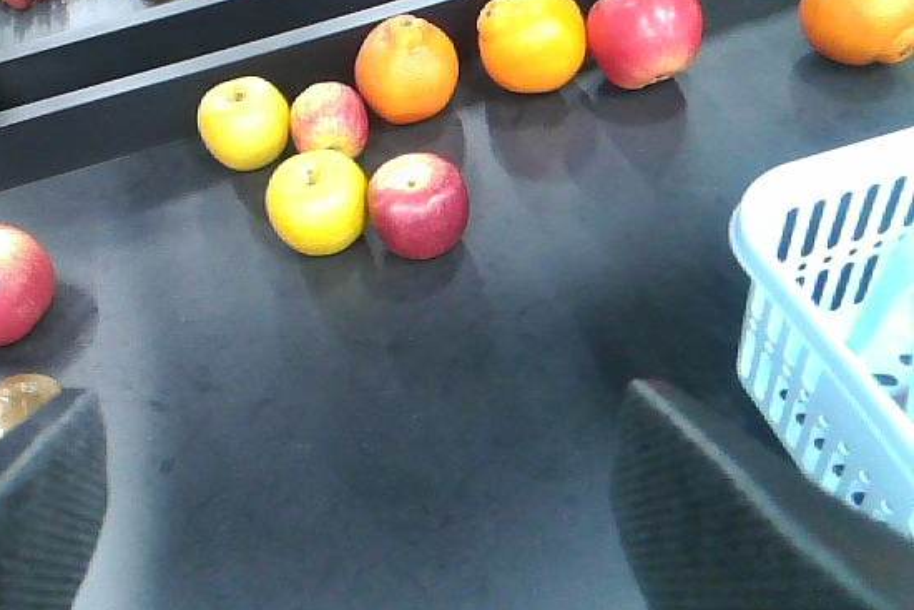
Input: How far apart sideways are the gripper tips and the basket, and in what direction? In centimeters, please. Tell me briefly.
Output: Compared with the fingertips, the basket sits off to the side by 26.0 cm right.
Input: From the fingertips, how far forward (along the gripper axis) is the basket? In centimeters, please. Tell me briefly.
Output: To be level with the basket, the gripper must still advance 32.4 cm.
